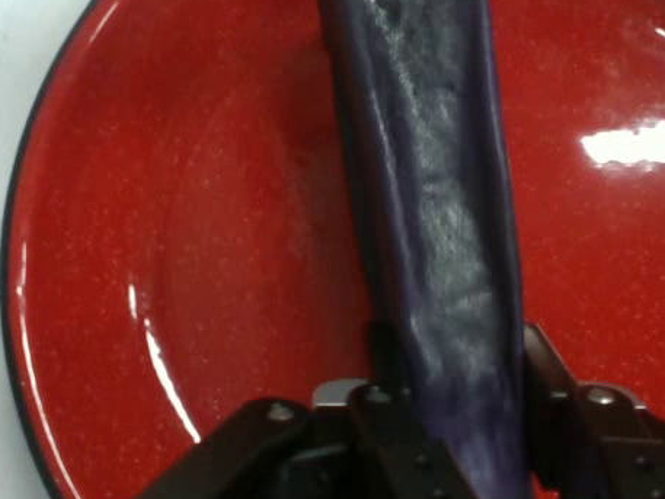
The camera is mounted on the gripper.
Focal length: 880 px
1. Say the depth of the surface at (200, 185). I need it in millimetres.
about 260 mm
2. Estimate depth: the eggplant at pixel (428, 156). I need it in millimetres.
about 177 mm
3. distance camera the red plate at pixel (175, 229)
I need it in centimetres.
about 25.6 cm
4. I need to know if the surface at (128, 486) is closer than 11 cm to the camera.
no
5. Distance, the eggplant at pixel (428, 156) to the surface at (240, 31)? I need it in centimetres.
about 11.0 cm
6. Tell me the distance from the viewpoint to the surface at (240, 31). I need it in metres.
about 0.264 m
